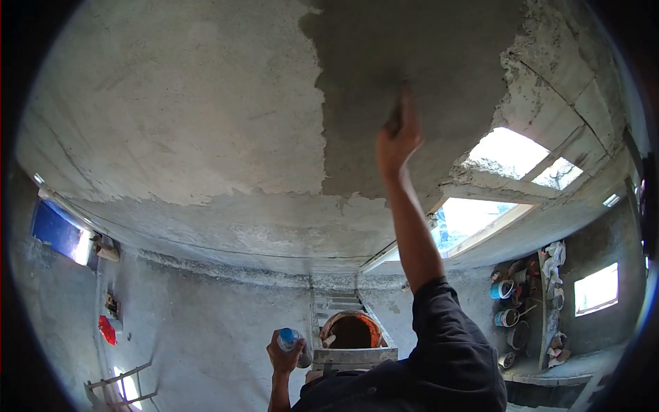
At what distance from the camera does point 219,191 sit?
0.718m

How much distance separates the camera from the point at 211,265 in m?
2.247

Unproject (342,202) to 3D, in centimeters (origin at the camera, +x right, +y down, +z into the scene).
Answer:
(3.5, -1.3, 79.0)

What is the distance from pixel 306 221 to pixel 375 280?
6.206 feet

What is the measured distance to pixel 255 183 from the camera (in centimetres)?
67.8

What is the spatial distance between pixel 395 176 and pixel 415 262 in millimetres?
162

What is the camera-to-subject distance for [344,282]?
2.442 m

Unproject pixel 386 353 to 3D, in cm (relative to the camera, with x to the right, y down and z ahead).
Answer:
(21.5, 59.8, 68.0)

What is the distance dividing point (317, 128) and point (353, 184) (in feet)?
0.883

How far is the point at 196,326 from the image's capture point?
6.115 ft

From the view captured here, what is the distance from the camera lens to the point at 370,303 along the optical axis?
7.573 feet

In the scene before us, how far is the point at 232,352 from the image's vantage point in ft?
5.995

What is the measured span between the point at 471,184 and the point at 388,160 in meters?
0.540

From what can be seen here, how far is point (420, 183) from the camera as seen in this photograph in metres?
0.664

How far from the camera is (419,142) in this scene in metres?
0.299

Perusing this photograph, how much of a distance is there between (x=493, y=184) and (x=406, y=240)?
583 mm

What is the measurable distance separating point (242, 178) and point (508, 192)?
1.061 metres

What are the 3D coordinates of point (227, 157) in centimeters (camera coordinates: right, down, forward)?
(-30.3, -13.9, 54.1)
